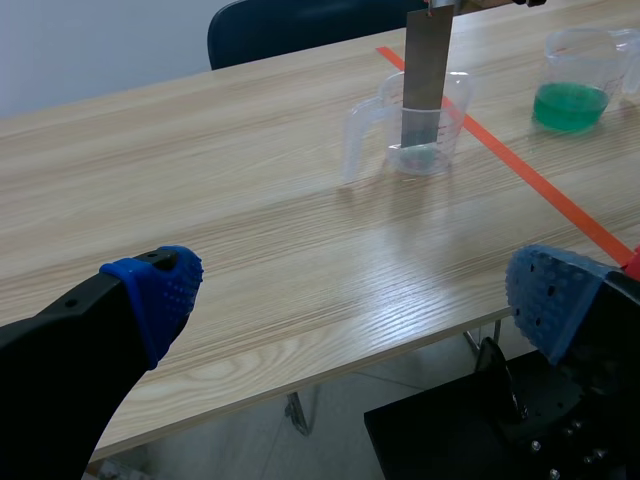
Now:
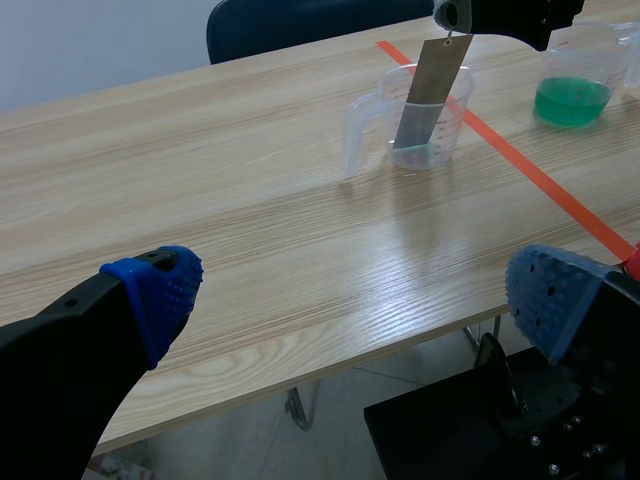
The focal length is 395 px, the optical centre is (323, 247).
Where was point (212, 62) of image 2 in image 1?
[213, 68]
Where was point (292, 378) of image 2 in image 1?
[293, 382]
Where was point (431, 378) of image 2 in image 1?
[431, 383]
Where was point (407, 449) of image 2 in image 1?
[408, 454]
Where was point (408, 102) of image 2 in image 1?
[405, 107]
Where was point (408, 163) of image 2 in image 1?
[408, 168]
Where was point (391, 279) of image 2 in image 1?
[391, 283]
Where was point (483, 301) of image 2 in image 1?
[483, 305]
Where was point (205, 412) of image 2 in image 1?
[206, 417]
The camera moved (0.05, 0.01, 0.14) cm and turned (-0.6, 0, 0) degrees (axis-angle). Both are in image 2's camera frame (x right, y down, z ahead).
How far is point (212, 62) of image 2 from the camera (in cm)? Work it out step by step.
Same point in image 1: (213, 68)
Lens distortion: small
Without the rotation = (213, 68) rotated by (0.6, 0, 0) degrees = (212, 63)
Shift in y = 63 - 62 = 1 px, too small to triangulate
Depth by eye ≈ 68.5 cm
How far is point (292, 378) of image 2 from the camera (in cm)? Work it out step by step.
Same point in image 1: (293, 382)
Lens distortion: small
Without the rotation = (293, 382) rotated by (0.6, 0, 0) degrees = (293, 377)
Shift in x = 293 - 292 = 1 px, too small to triangulate
Depth by eye ≈ 28.7 cm
